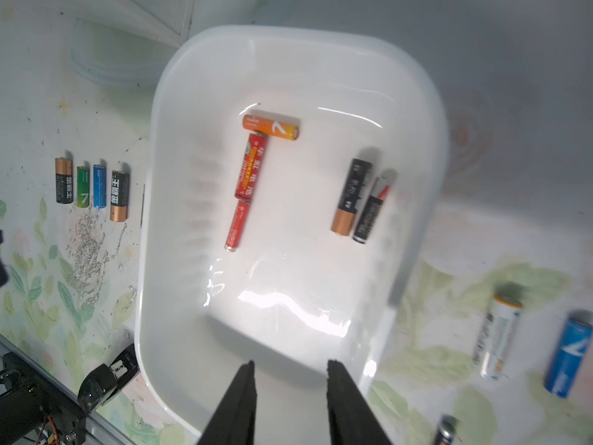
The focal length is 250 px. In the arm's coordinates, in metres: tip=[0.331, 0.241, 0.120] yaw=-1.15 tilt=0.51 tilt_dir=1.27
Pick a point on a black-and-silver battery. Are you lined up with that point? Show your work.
Black-and-silver battery: pixel (381, 186)
Where the gripper would land: (338, 281)
Error right in the image ≈ 0.028 m
Error up in the image ≈ 0.067 m
Image right, in the arm's axes = (cos(yaw), sin(yaw)) = (cos(-1.15), sin(-1.15)) = (0.408, -0.913)
Image up, in the arm's axes = (-sin(yaw), cos(yaw)) = (0.913, 0.408)
Move = error right × image right + error up × image up = 0.028 × (0.408, -0.913) + 0.067 × (0.913, 0.408) = (0.073, 0.002) m
Goal = tip + move = (0.331, 0.241) + (0.073, 0.002) = (0.404, 0.243) m
Distance to move = √(0.073² + 0.002²) = 0.073 m
Lined up (within 0.02 m)? 0.073 ≥ 0.02, so no
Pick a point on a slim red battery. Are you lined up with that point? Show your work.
Slim red battery: pixel (255, 150)
Where the gripper would land: (338, 281)
Error right in the image ≈ -0.061 m
Error up in the image ≈ 0.091 m
Image right, in the arm's axes = (cos(yaw), sin(yaw)) = (cos(-1.15), sin(-1.15)) = (0.408, -0.913)
Image up, in the arm's axes = (-sin(yaw), cos(yaw)) = (0.913, 0.408)
Move = error right × image right + error up × image up = -0.061 × (0.408, -0.913) + 0.091 × (0.913, 0.408) = (0.058, 0.093) m
Goal = tip + move = (0.331, 0.241) + (0.058, 0.093) = (0.389, 0.334) m
Distance to move = √(0.058² + 0.093²) = 0.110 m
Lined up (within 0.02 m)? 0.110 ≥ 0.02, so no
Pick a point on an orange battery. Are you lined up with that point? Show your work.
Orange battery: pixel (270, 127)
Where the gripper would land: (338, 281)
Error right in the image ≈ -0.050 m
Error up in the image ≈ 0.107 m
Image right, in the arm's axes = (cos(yaw), sin(yaw)) = (cos(-1.15), sin(-1.15)) = (0.408, -0.913)
Image up, in the arm's axes = (-sin(yaw), cos(yaw)) = (0.913, 0.408)
Move = error right × image right + error up × image up = -0.050 × (0.408, -0.913) + 0.107 × (0.913, 0.408) = (0.077, 0.089) m
Goal = tip + move = (0.331, 0.241) + (0.077, 0.089) = (0.408, 0.330) m
Distance to move = √(0.077² + 0.089²) = 0.118 m
Lined up (within 0.02 m)? 0.118 ≥ 0.02, so no
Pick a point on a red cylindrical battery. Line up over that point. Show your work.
Red cylindrical battery: pixel (242, 206)
Where the gripper would land: (338, 281)
Error right in the image ≈ -0.076 m
Error up in the image ≈ 0.051 m
Image right, in the arm's axes = (cos(yaw), sin(yaw)) = (cos(-1.15), sin(-1.15)) = (0.408, -0.913)
Image up, in the arm's axes = (-sin(yaw), cos(yaw)) = (0.913, 0.408)
Move = error right × image right + error up × image up = -0.076 × (0.408, -0.913) + 0.051 × (0.913, 0.408) = (0.016, 0.090) m
Goal = tip + move = (0.331, 0.241) + (0.016, 0.090) = (0.347, 0.331) m
Distance to move = √(0.016² + 0.090²) = 0.091 m
Already lined up (within 0.02 m)? 0.091 ≥ 0.02, so no
